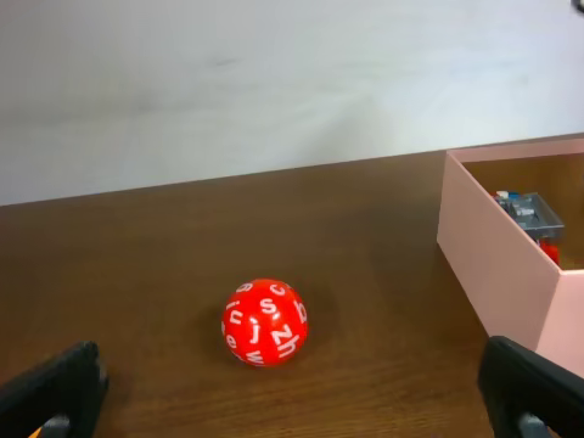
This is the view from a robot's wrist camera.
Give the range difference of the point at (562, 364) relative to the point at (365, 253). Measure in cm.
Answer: -17.2
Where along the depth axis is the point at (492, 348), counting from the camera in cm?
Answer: 9.1
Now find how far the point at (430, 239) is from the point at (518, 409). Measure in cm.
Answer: 36.3
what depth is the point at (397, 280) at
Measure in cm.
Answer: 37.5
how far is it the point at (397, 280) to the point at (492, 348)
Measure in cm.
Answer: 29.1
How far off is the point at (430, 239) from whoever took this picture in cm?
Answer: 42.8
